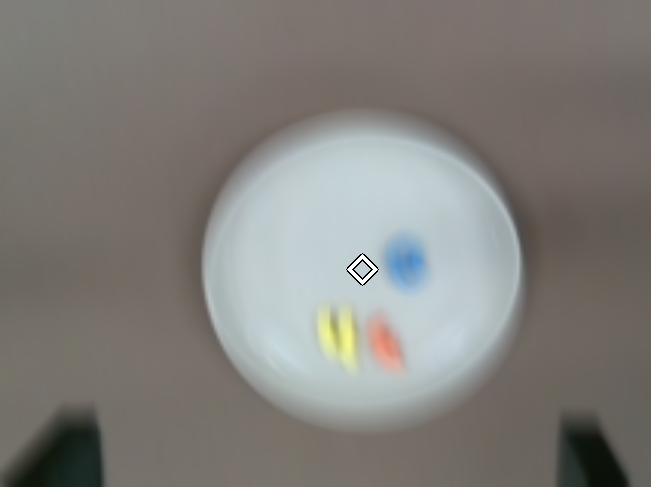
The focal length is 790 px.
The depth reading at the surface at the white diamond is 51.0 centimeters.
